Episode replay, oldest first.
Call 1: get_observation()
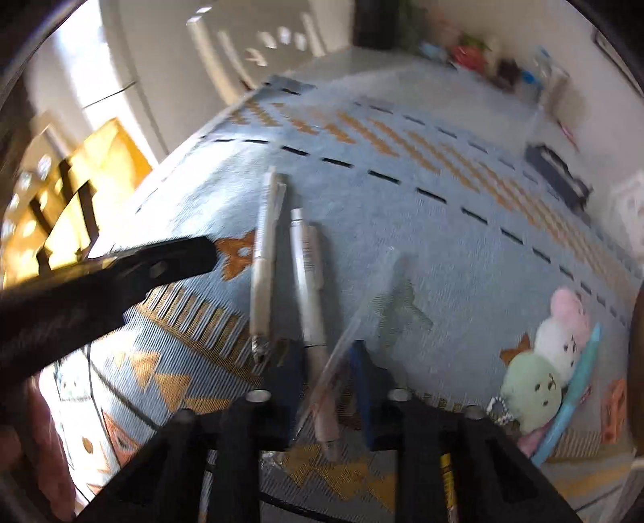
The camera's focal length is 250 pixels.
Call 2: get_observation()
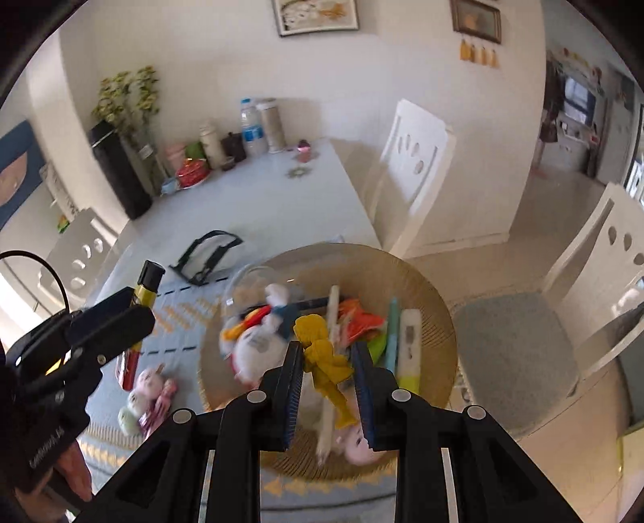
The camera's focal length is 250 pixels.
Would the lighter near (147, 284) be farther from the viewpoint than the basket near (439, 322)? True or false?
false
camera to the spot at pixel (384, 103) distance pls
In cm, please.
70.7cm
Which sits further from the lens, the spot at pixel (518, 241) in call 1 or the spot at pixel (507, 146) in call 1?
the spot at pixel (507, 146) in call 1
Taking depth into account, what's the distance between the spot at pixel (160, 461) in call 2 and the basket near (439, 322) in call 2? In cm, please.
25.1cm
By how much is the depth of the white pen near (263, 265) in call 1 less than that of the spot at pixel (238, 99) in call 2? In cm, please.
48.6cm
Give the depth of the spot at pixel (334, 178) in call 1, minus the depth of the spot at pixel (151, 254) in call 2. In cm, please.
-33.1cm
